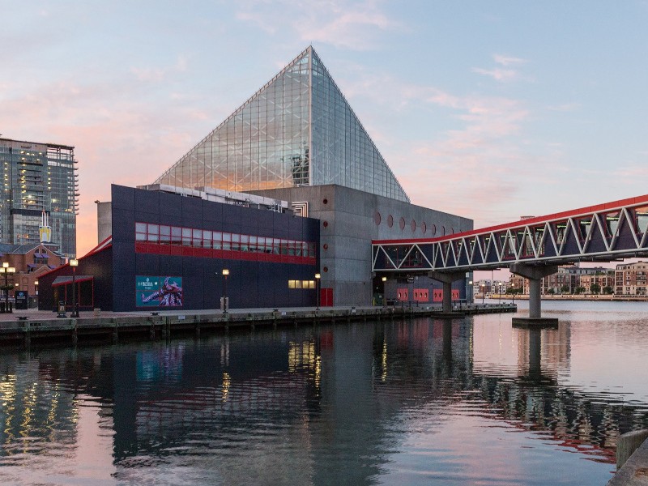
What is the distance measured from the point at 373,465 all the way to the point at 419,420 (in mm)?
6571

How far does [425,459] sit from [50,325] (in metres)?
43.9

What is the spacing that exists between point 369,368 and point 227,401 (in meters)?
14.9

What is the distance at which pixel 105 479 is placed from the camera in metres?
17.6

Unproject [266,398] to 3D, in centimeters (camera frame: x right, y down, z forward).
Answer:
(-257, 698, 2992)

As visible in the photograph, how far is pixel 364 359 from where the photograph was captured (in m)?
47.2

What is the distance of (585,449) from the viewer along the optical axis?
20.9 m

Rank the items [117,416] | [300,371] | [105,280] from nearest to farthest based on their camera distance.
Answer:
[117,416], [300,371], [105,280]

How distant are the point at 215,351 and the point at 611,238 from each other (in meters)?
43.1

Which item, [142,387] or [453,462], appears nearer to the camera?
[453,462]

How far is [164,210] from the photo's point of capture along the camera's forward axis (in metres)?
78.4

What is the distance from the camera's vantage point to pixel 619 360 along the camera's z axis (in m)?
47.3

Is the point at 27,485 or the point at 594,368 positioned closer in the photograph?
the point at 27,485

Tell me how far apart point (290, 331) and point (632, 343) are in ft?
114

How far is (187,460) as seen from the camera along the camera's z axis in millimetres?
19188

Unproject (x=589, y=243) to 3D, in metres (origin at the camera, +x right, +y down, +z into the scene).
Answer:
(28.65, 0.04, 71.81)

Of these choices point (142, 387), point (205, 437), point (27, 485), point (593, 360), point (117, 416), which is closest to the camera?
point (27, 485)

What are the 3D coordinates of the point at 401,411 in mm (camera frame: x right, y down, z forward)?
(3150, 6844, 27078)

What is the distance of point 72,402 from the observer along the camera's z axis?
94.6 ft

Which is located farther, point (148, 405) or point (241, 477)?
point (148, 405)

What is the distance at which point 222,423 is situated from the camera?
24203 mm

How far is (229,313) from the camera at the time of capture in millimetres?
76062

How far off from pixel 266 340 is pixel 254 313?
16.1 metres
